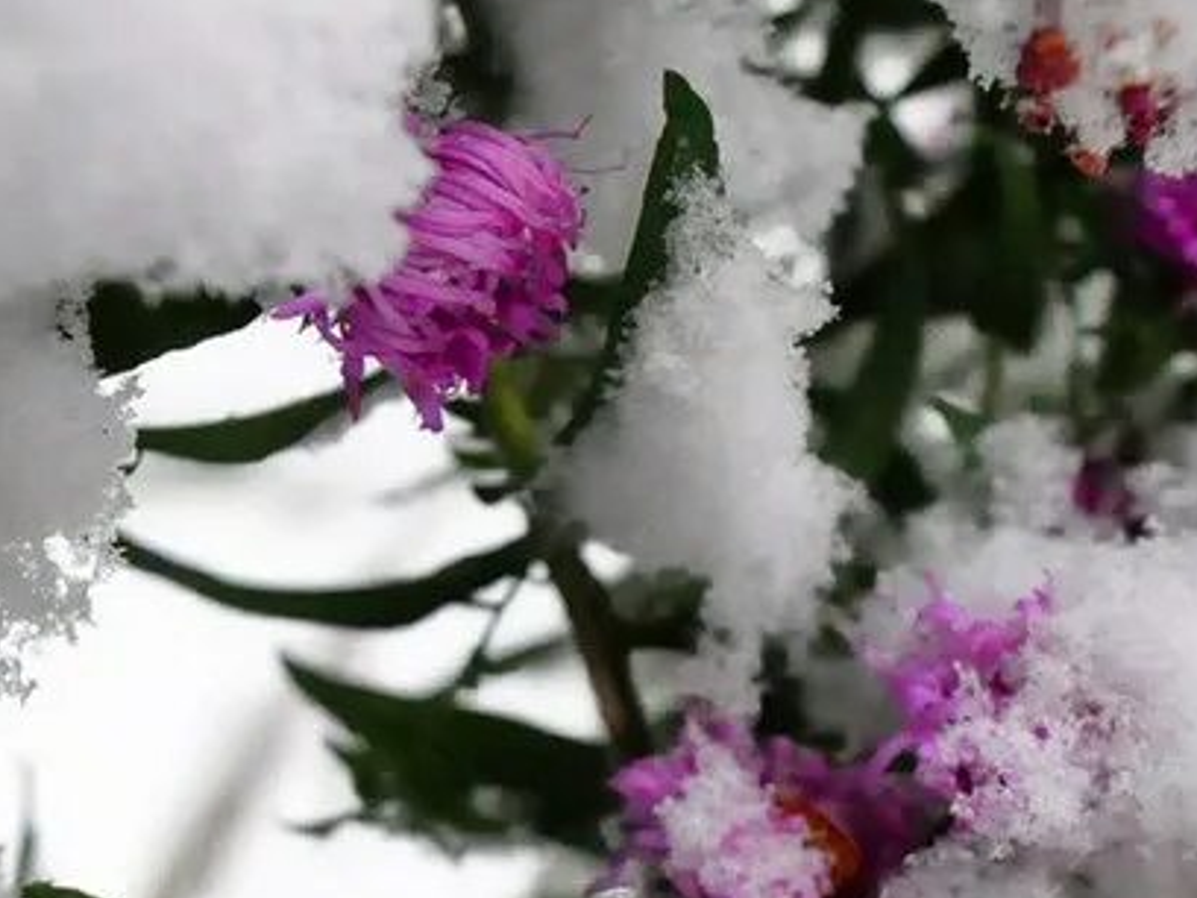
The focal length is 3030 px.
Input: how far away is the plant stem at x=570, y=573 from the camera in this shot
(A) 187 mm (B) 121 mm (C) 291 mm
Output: C
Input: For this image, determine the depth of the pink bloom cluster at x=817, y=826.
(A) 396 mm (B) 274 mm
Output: B
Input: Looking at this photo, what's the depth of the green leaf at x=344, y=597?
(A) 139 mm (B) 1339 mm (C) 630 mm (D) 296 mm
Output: D
